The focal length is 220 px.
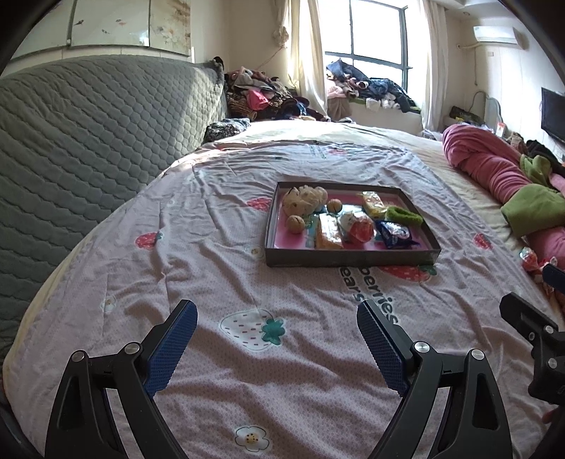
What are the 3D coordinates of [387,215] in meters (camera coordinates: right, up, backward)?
(0.217, 0.052, -0.396)

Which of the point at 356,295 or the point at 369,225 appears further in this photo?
the point at 369,225

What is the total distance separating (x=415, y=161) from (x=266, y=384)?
0.91m

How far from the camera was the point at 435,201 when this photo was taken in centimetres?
47.4

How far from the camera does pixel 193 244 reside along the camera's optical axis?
368 mm

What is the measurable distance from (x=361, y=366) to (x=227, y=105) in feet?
6.07

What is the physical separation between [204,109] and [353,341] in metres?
1.37

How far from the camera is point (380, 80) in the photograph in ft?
6.98

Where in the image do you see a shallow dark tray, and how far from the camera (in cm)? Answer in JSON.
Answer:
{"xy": [349, 260], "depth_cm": 32.1}

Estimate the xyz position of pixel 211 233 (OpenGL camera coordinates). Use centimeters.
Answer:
(-12.7, 1.6, -39.4)

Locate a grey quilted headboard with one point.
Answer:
(88, 141)

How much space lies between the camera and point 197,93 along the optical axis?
1021 mm

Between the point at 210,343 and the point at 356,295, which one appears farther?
the point at 356,295

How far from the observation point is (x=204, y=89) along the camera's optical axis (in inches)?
43.42

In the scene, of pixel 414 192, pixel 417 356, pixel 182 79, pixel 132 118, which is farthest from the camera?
pixel 182 79

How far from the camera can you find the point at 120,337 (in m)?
0.21

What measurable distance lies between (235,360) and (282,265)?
0.17 m

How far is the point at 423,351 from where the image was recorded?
6.4 centimetres

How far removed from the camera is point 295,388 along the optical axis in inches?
7.24
